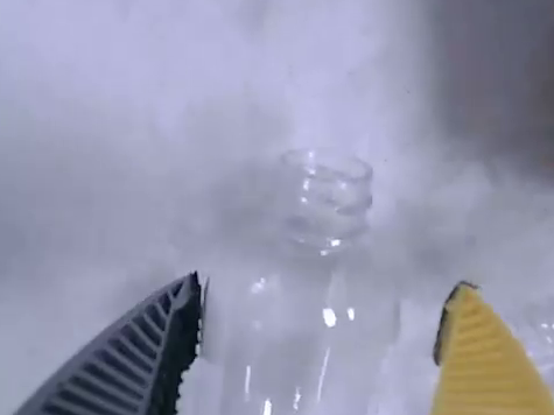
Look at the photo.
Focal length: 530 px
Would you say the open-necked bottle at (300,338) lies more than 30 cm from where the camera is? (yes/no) No
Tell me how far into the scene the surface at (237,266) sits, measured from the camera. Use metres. The surface at (237,266) is at a depth of 0.132 m.
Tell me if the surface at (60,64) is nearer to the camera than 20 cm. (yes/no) Yes
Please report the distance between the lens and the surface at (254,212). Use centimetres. The camera sees the surface at (254,212) at a depth of 12.6 cm.
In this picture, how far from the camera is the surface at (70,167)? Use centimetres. The distance between the lens and the surface at (70,167) is 11.9 cm.
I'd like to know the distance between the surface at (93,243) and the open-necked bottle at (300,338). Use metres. Measured point to point, the surface at (93,243) and the open-necked bottle at (300,338) are 0.059 m apart.
